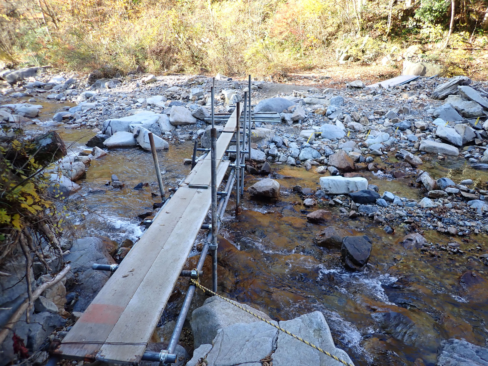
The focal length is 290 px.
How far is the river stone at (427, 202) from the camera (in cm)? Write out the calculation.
Endpoints: (419, 205), (435, 205)
True size: about 32.0 cm
Apparent size = 435 - 419 = 16 px
Distance from the camera = focal length * true size / apparent size = 290 * 32.0 / 16 = 580.0 cm
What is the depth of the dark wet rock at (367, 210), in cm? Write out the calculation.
Endpoints: (358, 208), (378, 211)
True size: about 41.1 cm
Apparent size = sqrt((378 - 358)^2 + (211 - 208)^2) = 20 px
Distance from the camera = focal length * true size / apparent size = 290 * 41.1 / 20 = 596.0 cm
